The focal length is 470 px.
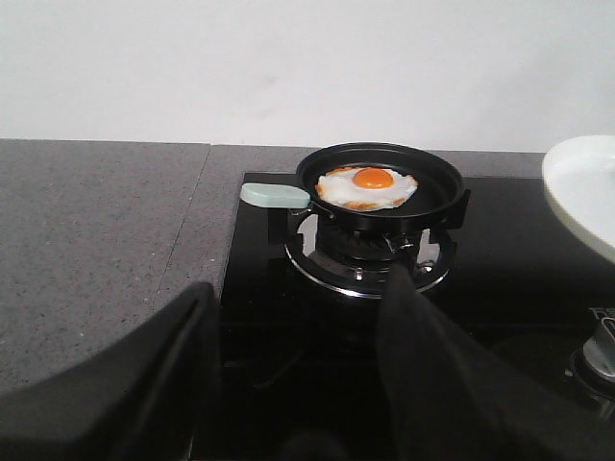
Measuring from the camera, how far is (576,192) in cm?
35.9

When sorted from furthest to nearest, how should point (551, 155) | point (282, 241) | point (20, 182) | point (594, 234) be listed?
point (20, 182)
point (282, 241)
point (551, 155)
point (594, 234)

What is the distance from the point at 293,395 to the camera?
0.351m

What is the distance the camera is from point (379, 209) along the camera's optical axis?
443 millimetres

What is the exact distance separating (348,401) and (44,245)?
359 millimetres

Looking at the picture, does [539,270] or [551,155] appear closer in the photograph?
[551,155]

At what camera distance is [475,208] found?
592 mm

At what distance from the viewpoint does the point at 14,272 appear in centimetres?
46.2

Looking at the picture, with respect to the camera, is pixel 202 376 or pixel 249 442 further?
pixel 249 442

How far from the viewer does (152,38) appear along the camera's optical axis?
646 millimetres

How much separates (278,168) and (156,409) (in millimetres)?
601

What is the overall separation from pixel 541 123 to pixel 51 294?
0.697 meters

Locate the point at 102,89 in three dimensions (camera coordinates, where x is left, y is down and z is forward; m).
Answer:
(0.296, -0.172, 0.683)

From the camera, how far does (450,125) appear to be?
0.730 m

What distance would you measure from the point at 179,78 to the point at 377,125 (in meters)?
0.300

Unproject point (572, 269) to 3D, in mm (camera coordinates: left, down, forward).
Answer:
(-271, 62, 488)

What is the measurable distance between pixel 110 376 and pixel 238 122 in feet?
2.187

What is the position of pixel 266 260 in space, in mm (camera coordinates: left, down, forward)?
(43, 53, 487)

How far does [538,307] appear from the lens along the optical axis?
0.438 metres

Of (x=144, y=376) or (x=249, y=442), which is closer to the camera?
(x=144, y=376)

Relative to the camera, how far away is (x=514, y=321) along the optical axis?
1.384 feet

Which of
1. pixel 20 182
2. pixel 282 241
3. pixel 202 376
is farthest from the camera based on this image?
pixel 20 182

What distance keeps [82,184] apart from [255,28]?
30.9 cm
